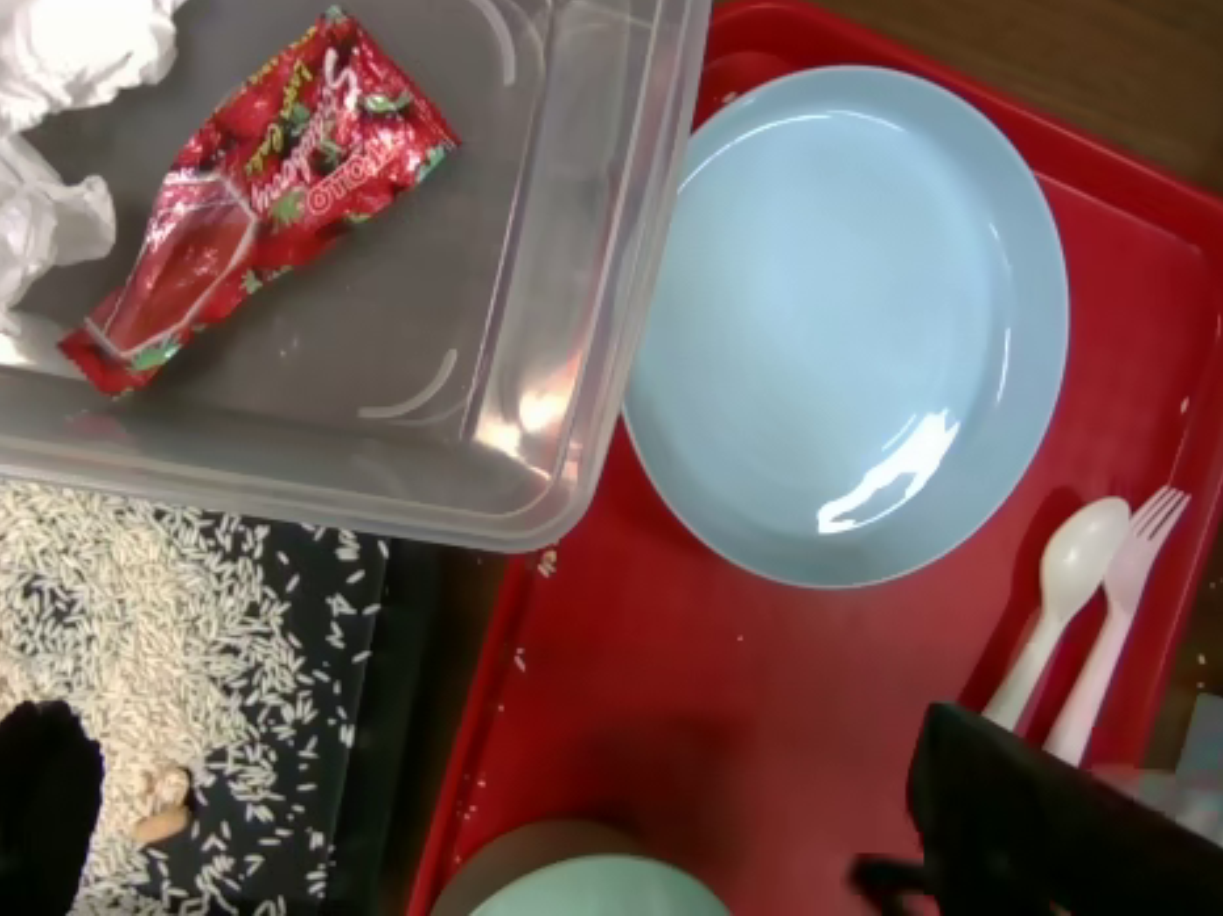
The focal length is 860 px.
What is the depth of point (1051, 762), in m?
0.076
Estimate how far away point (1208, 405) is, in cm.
36.8
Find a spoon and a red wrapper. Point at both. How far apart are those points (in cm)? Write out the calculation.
Spoon: pixel (1053, 589), depth ≈ 35.3 cm
Red wrapper: pixel (255, 195), depth ≈ 25.9 cm
Offset across the image ≈ 33.4 cm
Depth offset = 35.3 - 25.9 = 9.4 cm
Straight-line distance = √(offset across the image² + depth offset²) = √(33.4² + 9.4²) = 34.7 cm
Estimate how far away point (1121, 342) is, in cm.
35.8
